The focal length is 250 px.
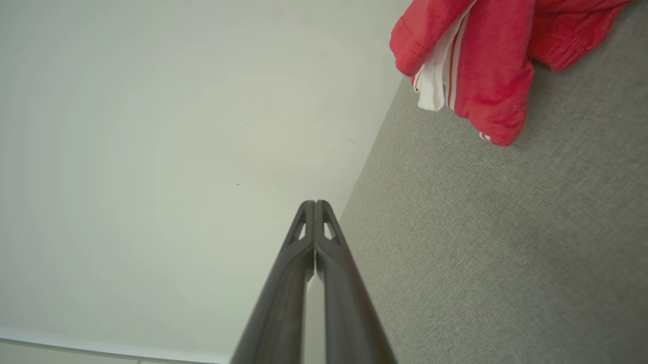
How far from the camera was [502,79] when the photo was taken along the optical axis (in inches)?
5.12

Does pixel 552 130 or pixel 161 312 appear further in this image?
pixel 161 312

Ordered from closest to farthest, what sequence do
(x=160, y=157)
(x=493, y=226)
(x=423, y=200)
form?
(x=493, y=226)
(x=423, y=200)
(x=160, y=157)

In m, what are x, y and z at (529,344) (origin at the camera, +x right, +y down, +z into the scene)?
(0.115, 0.092, 0.133)

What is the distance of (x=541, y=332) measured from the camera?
0.128 m

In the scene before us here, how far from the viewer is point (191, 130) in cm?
47.8

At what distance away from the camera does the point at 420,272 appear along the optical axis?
0.752ft

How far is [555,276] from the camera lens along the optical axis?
127mm

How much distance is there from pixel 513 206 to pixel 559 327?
69mm

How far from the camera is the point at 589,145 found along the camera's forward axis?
0.124 m

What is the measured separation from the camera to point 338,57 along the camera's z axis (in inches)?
18.18

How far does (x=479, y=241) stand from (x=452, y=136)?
0.101m

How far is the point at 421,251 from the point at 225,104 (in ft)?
1.371

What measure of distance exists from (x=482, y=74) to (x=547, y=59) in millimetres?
30

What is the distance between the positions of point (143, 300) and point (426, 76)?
2.737 ft

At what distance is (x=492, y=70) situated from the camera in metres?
0.132

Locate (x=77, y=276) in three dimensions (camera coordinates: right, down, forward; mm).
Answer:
(-611, 237, 593)

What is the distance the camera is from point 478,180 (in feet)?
0.621

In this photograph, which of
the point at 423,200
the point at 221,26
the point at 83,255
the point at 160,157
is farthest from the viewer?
the point at 83,255

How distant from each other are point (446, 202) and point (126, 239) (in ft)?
2.178

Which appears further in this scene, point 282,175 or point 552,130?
point 282,175

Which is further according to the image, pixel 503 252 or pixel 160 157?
pixel 160 157

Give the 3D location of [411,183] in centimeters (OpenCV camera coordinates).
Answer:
(10.0, 0.3, 28.2)
